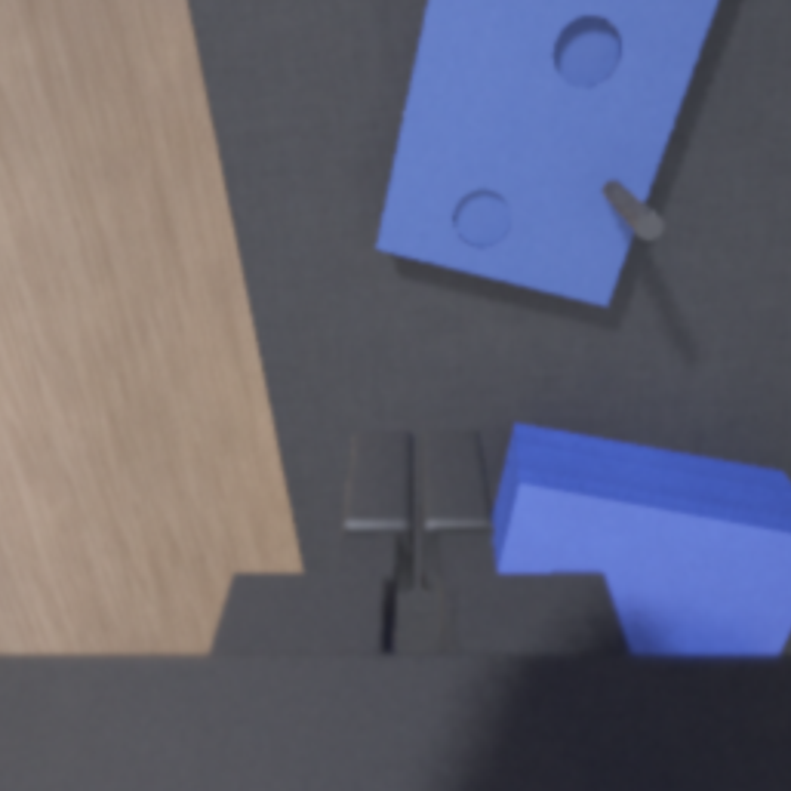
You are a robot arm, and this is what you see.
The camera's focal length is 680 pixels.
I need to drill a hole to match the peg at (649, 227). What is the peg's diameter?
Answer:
About 0.7 cm
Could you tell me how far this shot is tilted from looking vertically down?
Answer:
About 28°
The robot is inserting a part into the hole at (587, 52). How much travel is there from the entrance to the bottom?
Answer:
About 0.7 cm
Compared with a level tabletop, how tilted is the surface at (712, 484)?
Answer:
About 90°
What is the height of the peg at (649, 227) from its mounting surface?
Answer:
About 6.2 cm
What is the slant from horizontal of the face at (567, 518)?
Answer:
About 0°
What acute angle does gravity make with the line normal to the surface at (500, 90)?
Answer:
About 0°
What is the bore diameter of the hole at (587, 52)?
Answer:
About 2.3 cm
